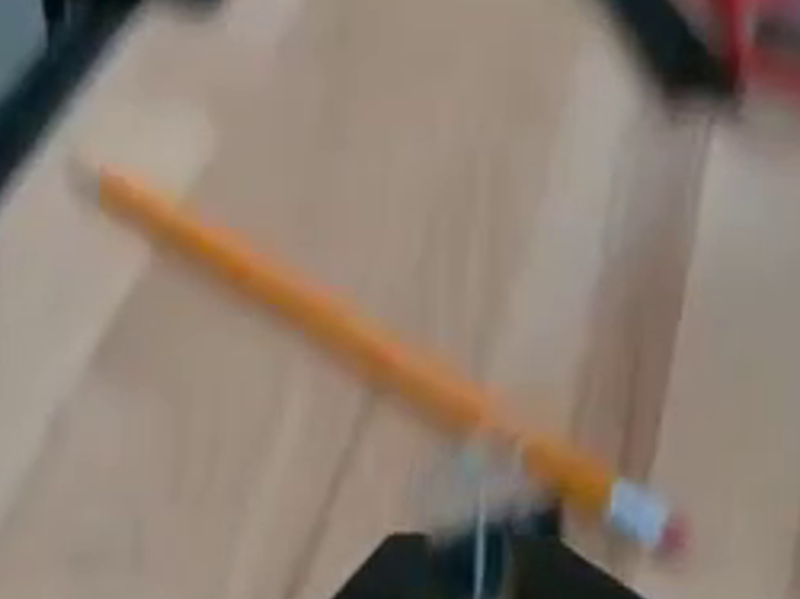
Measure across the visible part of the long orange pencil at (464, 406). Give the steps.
Physical span: about 17.6 cm
Edge pixels: (97, 178), (682, 541)
Span in the image = sqrt((682 - 97)^2 + (541 - 178)^2) = 688 px
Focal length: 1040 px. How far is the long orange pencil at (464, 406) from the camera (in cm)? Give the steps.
Distance = focal length * physical span / span in the image = 1040 * 17.6 / 688 = 26.6 cm
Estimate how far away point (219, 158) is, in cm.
29.0
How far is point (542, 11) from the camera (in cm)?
34.3
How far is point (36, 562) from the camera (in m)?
0.222
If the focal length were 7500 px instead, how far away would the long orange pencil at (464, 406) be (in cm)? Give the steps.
Distance = focal length * physical span / span in the image = 7500 * 17.6 / 688 = 191.9 cm
